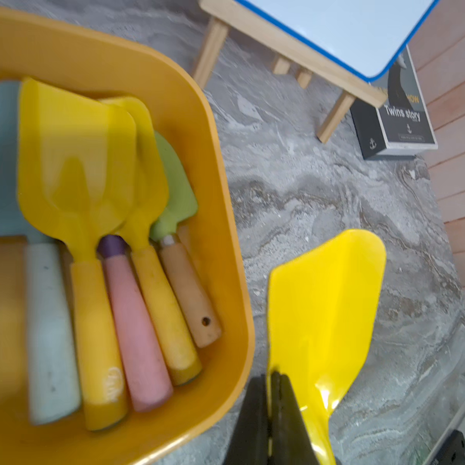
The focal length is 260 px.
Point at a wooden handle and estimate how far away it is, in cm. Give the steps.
Position in the image: (188, 289)
Endpoints: (170, 245), (211, 343)
Size in the image = √((211 - 170)² + (343 - 245)²) = 106 px
Actual size ≈ 7.9 cm
Depth = focal length · actual size / size in the image = 260 · 7.9 / 106 = 19.4 cm
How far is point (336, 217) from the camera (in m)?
0.353
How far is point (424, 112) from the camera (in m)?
0.471
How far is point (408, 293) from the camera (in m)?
0.415
